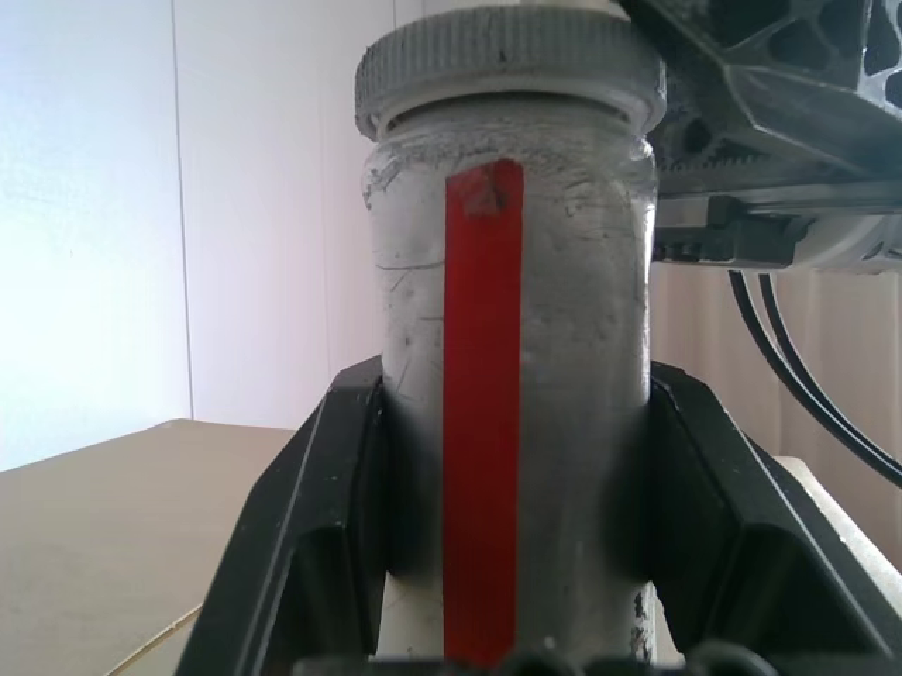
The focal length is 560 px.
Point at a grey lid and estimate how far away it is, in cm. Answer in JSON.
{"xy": [589, 55], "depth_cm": 6.3}
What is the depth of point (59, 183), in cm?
64.7
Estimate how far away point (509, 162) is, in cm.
6.5
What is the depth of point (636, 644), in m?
0.077
